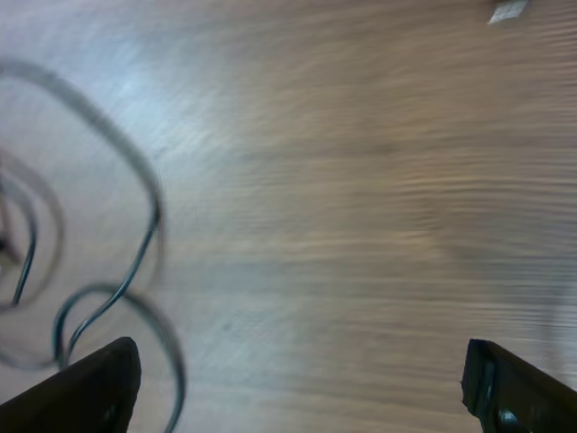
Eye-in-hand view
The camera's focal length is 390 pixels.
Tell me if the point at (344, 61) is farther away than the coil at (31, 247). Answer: nope
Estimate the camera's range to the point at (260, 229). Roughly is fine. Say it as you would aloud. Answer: twenty centimetres
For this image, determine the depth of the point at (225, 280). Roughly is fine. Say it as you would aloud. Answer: twenty-two centimetres
